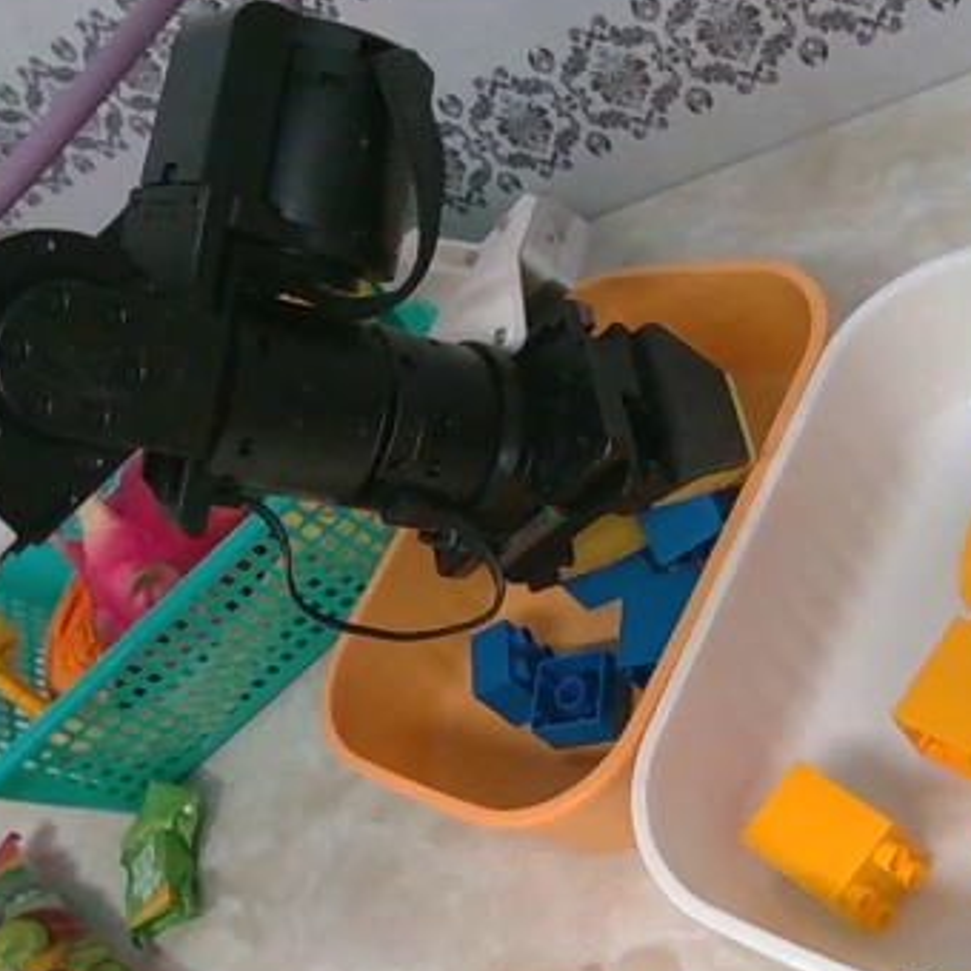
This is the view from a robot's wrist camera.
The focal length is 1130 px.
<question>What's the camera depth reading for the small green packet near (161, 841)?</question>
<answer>22.1 in.</answer>
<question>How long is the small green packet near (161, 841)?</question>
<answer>2.9 in.</answer>
